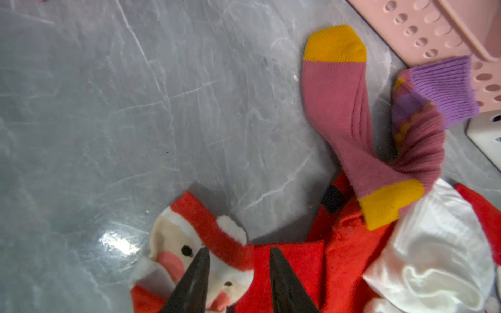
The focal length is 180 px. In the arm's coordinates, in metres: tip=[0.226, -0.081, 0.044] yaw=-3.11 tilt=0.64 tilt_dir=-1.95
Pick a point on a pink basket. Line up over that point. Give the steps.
Pink basket: pixel (430, 30)
Going straight down, the gripper lands at: (232, 241)
Error right in the image ≈ 0.176 m
Error up in the image ≈ 0.162 m
Image right, in the arm's axes = (cos(yaw), sin(yaw)) = (cos(-3.11), sin(-3.11)) = (-1.000, -0.032)
Image up, in the arm's axes = (-sin(yaw), cos(yaw)) = (0.032, -1.000)
Move = error right · image right + error up · image up = 0.176 · (-1.000, -0.032) + 0.162 · (0.032, -1.000) = (-0.171, -0.168) m
Goal = tip + move = (0.226, -0.081) + (-0.171, -0.168) = (0.055, -0.249) m
Length of the move = √((-0.171)² + (-0.168)²) = 0.240 m
Lined up already (within 0.02 m)? 0.240 ≥ 0.02, so no
